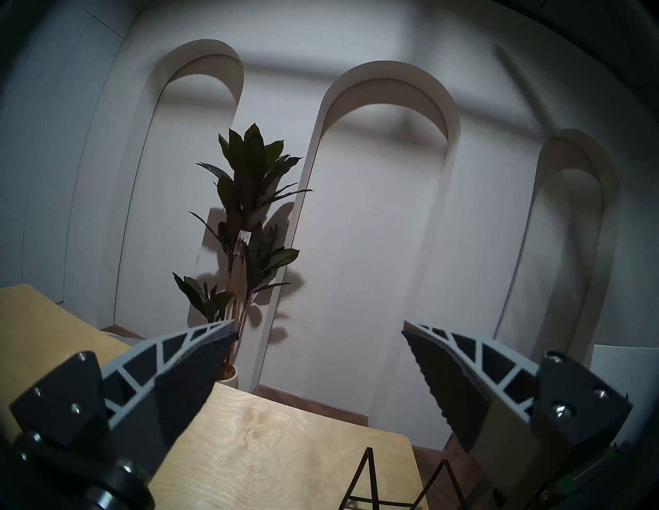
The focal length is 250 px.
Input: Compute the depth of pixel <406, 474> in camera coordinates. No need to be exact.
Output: 0.4 meters
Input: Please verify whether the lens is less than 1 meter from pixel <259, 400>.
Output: yes
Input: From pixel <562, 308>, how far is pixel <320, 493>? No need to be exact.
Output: 2.0 meters
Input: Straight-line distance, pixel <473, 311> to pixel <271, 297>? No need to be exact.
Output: 1.2 meters
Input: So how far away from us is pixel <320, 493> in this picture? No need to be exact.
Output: 0.3 meters
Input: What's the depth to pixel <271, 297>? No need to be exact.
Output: 1.5 meters
